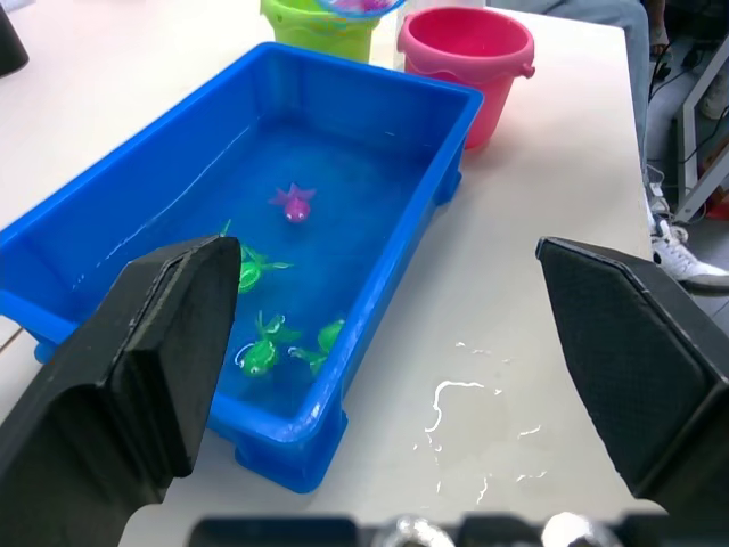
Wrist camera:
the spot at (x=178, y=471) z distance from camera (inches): 2.8
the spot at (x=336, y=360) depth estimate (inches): 7.4
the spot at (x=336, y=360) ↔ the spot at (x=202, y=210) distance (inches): 7.8
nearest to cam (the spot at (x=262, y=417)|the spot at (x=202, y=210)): spot at (x=262, y=417)
